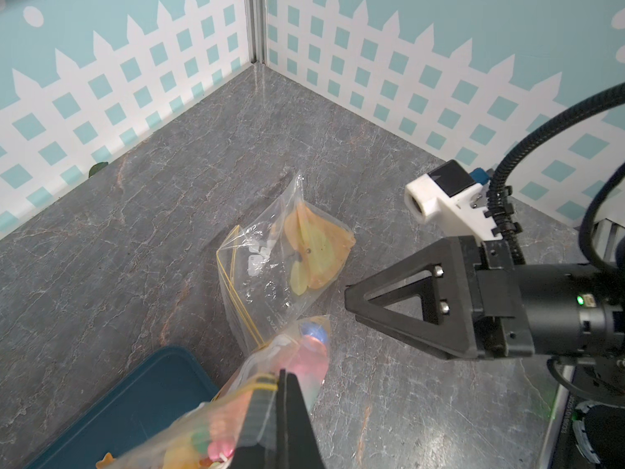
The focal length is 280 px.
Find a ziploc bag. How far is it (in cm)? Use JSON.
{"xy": [280, 259], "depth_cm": 41.3}
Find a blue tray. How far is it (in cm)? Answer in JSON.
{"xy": [167, 385], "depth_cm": 32.7}
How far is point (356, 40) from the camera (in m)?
0.523
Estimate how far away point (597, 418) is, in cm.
30.0
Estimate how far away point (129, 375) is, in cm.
32.7
